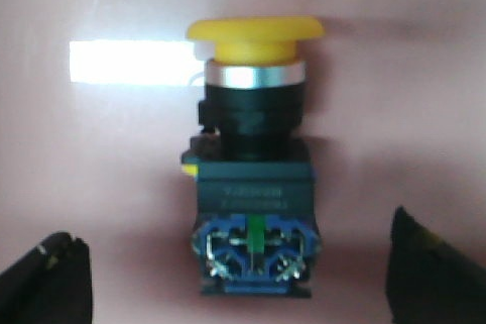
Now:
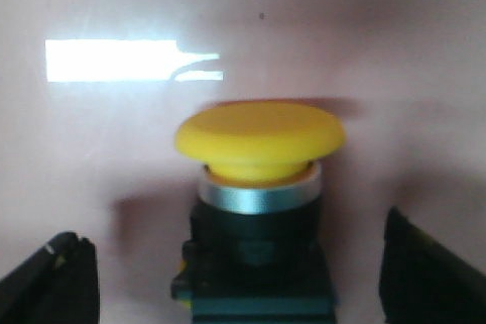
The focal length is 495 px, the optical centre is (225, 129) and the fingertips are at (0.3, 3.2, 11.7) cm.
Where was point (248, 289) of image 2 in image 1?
[243, 157]
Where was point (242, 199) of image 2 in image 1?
[239, 76]
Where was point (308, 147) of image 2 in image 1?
[293, 30]
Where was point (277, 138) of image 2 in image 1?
[268, 23]
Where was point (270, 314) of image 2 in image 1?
[260, 178]
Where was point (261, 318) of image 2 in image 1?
[253, 181]
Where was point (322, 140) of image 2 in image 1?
[305, 24]
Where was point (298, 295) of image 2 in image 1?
[283, 161]
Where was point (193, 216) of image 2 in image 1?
[200, 102]
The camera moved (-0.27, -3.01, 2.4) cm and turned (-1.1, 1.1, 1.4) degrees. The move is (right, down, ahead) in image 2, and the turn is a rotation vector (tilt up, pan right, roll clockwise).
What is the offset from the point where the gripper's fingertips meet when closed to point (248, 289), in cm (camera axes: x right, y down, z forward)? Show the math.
Match in image 1: (243, 157)
Lens distortion: small
Without the rotation = (243, 157) rotated by (1.1, -1.1, -1.4) degrees = (234, 147)
Disparity in y = 147 - 289 = -142 px
Pixels from centre = 147 - 129 = 18 px
Depth = (focal length * move down - pixels from centre * move ahead) / disparity = (495 * (-3.01) - 18 * 2.4) / (-142) = (-1489.95 - 43.2) / (-142) = -1533.15 / (-142) = 10.8 cm
Right of the camera = (x - centre x) * depth / focal length = (248 - 225) * 10.8 / 495 = 0.5 cm
Down from the camera = (y - centre y) * depth / focal length = (289 - 129) * 10.8 / 495 = 3.5 cm
From the fingertips = (right, down, depth) - fingertips = (0.5, 3.5, 10.8) - (0.3, 3.2, 11.7) = (0.2, 0.3, -0.9) cm
Between the fingers? yes
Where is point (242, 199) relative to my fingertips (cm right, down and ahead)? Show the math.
Match in image 1: (239, 76)
Lens distortion: small
Without the rotation = (239, 76) rotated by (1.1, -1.1, -1.4) degrees = (228, 66)
Disparity in y = 66 - 199 = -133 px
Pixels from centre = 66 - 129 = -63 px
Depth = (focal length * move down - pixels from centre * move ahead) / disparity = (495 * (-3.01) - (-63) * 2.4) / (-133) = (-1489.95 - (-151.2)) / (-133) = -1338.75 / (-133) = 10.1 cm
Right of the camera = (x - centre x) * depth / focal length = (242 - 225) * 10.1 / 495 = 0.3 cm
Down from the camera = (y - centre y) * depth / focal length = (199 - 129) * 10.1 / 495 = 1.4 cm
From the fingertips = (right, down, depth) - fingertips = (0.3, 1.4, 10.1) - (0.3, 3.2, 11.7) = (0.0, -1.8, -1.6) cm
Between the fingers? no
